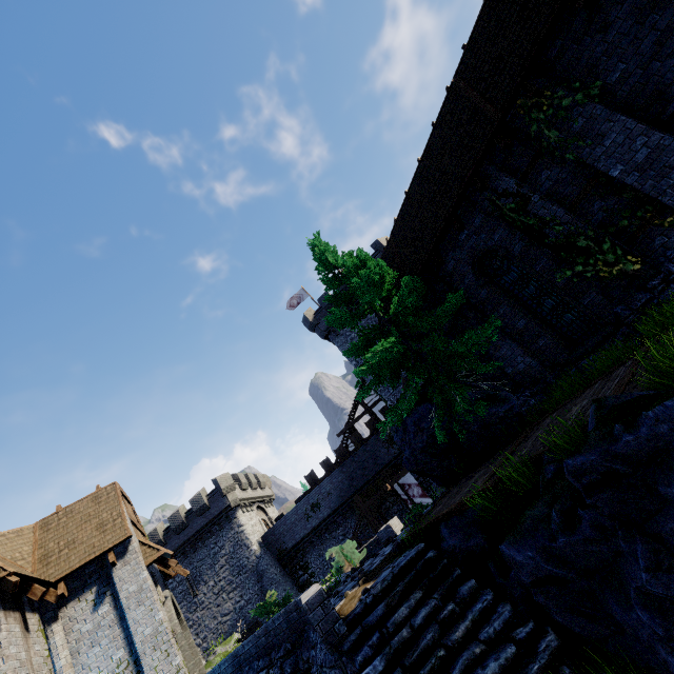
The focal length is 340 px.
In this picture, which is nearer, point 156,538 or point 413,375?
point 413,375

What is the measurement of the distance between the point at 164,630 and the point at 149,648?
0.58 m

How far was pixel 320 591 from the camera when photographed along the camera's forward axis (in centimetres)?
603

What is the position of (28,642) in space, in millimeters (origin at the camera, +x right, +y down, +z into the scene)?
(-9126, 9064, 9984)

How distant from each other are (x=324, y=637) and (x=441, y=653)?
203 centimetres

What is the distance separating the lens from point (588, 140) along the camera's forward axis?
303 inches

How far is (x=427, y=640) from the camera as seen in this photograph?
4.98 meters

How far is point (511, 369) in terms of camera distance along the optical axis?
11.2 meters

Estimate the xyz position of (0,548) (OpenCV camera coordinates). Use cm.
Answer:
(-1253, 786, 1255)

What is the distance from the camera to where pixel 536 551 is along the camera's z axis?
3.91 metres

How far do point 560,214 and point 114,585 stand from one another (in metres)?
18.9

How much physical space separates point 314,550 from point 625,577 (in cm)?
3300

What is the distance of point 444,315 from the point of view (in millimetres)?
10375

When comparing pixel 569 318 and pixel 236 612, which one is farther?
pixel 236 612

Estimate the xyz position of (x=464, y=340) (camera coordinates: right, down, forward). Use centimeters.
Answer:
(335, 10, 884)

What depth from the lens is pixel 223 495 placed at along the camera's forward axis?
105ft

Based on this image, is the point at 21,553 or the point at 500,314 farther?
the point at 21,553

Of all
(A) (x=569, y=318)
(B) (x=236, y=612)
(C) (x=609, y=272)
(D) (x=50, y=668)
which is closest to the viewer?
(C) (x=609, y=272)

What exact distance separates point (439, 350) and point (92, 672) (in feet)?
49.8

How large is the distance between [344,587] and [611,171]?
12196 millimetres

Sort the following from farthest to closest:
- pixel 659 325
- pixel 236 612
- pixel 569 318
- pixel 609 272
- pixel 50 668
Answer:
pixel 236 612 → pixel 50 668 → pixel 569 318 → pixel 609 272 → pixel 659 325

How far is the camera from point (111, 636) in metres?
11.5

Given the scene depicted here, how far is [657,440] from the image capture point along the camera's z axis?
2809 mm
